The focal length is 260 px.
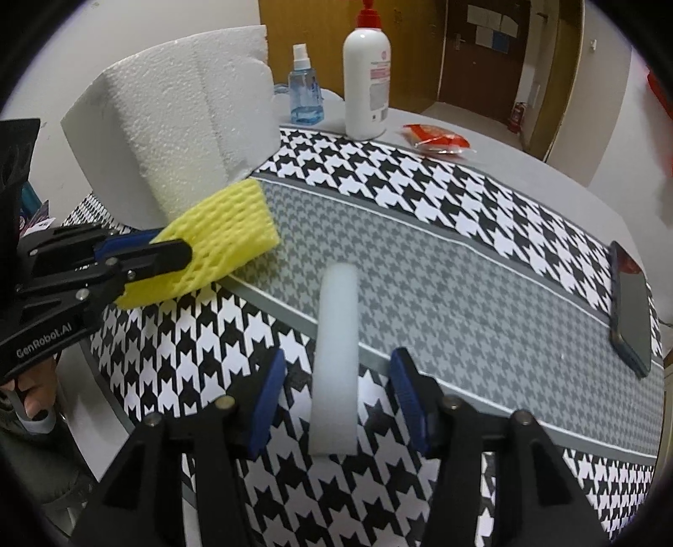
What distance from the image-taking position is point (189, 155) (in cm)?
16.1

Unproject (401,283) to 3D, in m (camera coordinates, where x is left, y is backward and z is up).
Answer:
(-0.041, -0.163, 0.002)

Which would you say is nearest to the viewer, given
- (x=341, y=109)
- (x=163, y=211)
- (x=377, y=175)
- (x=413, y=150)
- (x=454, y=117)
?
(x=163, y=211)

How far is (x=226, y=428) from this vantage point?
6.8 centimetres

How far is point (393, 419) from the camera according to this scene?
0.117 m

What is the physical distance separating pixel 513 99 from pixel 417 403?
390.4cm

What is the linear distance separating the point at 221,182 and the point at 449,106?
372.9cm

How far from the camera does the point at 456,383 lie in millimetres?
125

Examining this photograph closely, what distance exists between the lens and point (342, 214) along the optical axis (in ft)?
0.662

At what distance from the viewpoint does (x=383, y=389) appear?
126 millimetres

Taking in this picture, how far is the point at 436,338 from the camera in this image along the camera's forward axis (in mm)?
141

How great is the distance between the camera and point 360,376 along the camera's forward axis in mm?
131

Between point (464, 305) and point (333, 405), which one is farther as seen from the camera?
point (464, 305)

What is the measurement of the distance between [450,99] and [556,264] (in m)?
3.793

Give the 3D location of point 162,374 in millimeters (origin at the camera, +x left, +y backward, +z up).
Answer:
(112, -131, -56)

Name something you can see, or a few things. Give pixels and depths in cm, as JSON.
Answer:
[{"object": "bench", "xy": [483, 269], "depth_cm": 16.8}, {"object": "white foam stick", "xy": [336, 361], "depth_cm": 12.4}]

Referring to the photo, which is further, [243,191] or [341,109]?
[341,109]

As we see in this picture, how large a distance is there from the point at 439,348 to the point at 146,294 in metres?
0.177
